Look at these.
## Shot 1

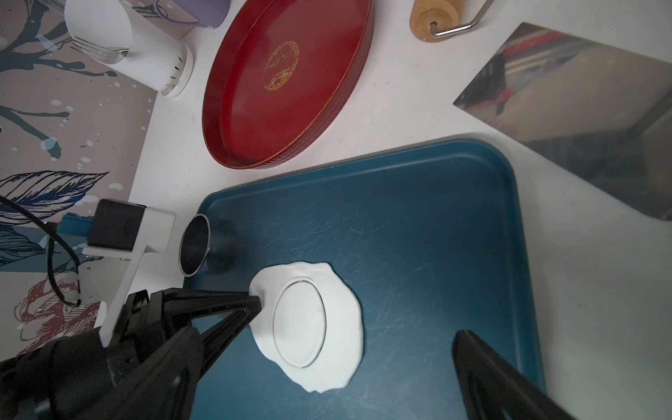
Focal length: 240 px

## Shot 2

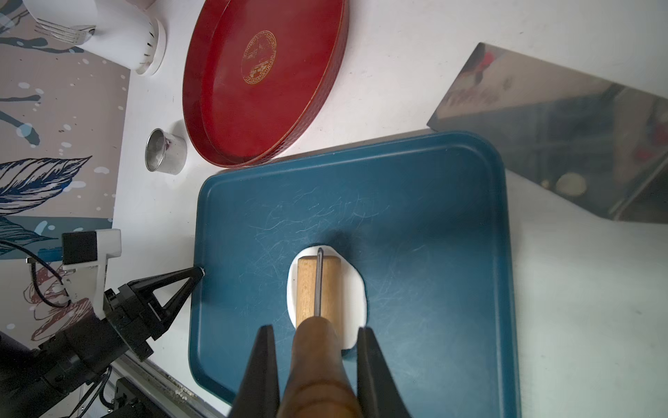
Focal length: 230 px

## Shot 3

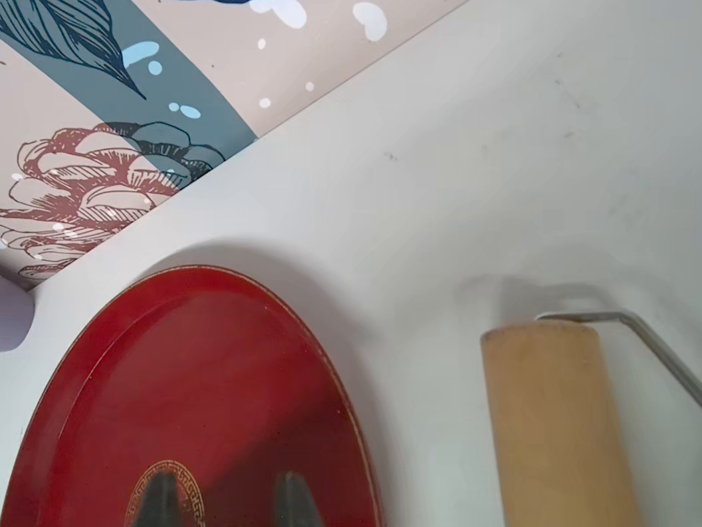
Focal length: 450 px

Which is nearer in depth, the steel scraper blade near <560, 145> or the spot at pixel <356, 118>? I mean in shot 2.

The steel scraper blade near <560, 145>.

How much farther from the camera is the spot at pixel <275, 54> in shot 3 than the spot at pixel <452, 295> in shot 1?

14.7 cm.

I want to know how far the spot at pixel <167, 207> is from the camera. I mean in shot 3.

About 37.0 cm.

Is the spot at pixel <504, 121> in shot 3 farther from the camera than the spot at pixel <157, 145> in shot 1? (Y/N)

N.

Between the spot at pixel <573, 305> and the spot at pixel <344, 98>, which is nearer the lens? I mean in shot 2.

The spot at pixel <573, 305>.

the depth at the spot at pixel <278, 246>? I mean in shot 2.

About 27.5 cm.

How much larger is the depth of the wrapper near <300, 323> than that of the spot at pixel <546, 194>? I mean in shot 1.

About 6.6 cm.

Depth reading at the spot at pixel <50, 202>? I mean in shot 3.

About 35.7 cm.

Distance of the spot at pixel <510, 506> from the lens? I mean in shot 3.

About 17.6 cm.

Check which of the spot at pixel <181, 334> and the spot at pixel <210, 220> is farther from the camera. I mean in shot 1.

The spot at pixel <210, 220>.

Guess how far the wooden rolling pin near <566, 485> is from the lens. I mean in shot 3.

About 16.7 cm.

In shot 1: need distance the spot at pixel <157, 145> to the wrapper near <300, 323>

About 54.3 cm.

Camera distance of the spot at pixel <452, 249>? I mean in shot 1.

About 16.8 cm.

